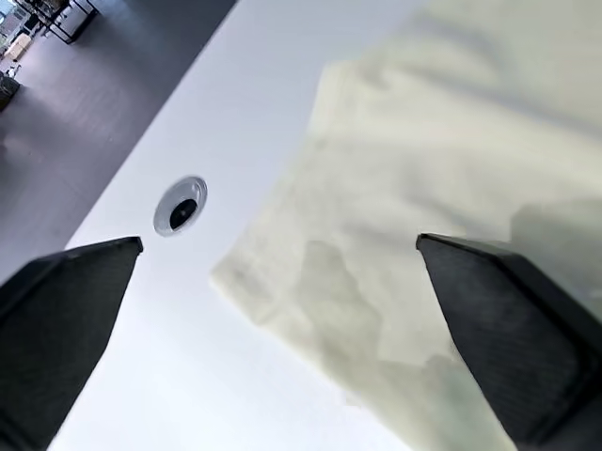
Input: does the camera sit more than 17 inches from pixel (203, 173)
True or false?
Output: False
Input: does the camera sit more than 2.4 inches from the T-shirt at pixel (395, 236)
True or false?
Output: True
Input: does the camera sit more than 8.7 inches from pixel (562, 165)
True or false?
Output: False
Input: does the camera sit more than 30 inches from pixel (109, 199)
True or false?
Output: False
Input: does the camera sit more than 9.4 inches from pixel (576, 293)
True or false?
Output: False
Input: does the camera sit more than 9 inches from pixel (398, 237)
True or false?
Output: False
